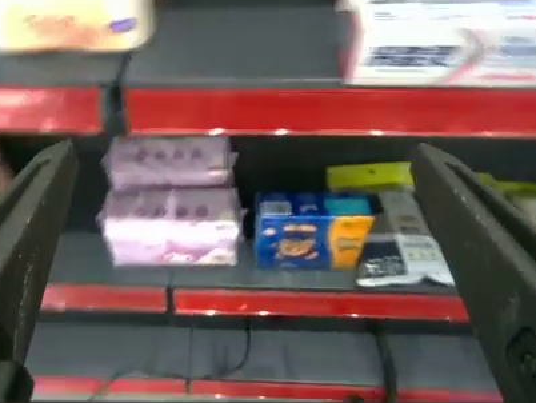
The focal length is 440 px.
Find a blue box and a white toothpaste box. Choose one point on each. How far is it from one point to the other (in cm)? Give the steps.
Blue box: at (314, 224), depth ~ 60.8 cm
White toothpaste box: at (432, 42), depth ~ 33.4 cm
Gap in the image plane ~ 17.4 cm
Depth gap = 60.8 - 33.4 = 27.4 cm
Distance = sqrt(gap in the image plane**2 + depth gap**2) = sqrt(17.4**2 + 27.4**2) = 32.5 cm
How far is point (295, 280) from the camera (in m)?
0.68
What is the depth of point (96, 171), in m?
0.83
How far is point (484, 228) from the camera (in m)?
0.09
